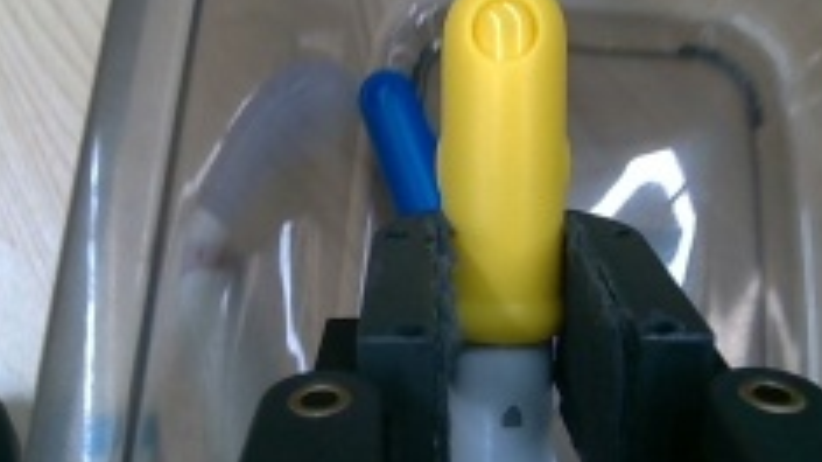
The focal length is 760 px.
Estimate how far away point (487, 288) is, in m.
0.098
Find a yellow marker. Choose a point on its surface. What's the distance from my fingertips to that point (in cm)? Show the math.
Where the fingertips would meet: at (499, 265), depth ≈ 11.2 cm
Yellow marker: at (505, 141), depth ≈ 9.9 cm
Forward = object depth - fingertip depth = 9.9 - 11.2 = -1.3 cm
Right of the fingertips ≈ 0.0 cm
Down from the fingertips ≈ -1.7 cm
Distance = sqrt(forward^2 + right^2 + down^2) = sqrt((-1.3)^2 + 0.0^2 + (-1.7)^2) = 2.1 cm
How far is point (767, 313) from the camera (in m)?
0.212
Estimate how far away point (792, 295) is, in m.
0.213
